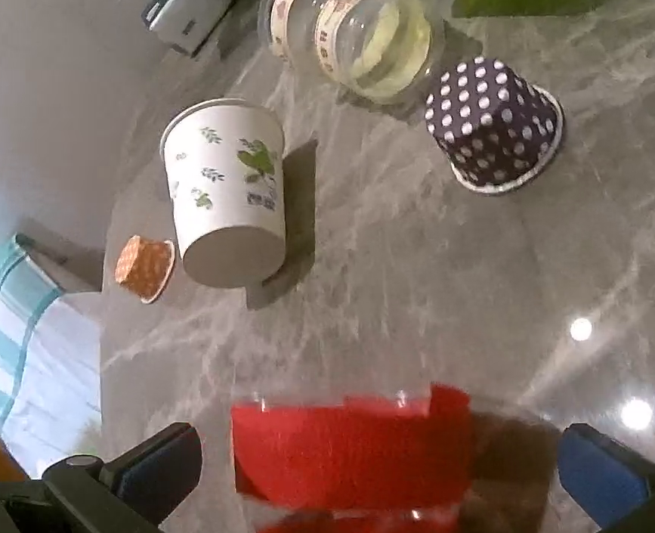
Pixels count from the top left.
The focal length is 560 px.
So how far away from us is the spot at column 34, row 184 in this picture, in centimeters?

79 cm.

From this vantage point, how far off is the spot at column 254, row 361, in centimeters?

That's 27 cm.

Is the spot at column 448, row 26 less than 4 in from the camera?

No.

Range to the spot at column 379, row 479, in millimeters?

Roughly 124 mm from the viewpoint.

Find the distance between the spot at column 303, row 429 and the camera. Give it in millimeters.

I'd say 128 mm.

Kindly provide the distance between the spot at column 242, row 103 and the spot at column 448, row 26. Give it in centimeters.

Somewhere around 11 cm.

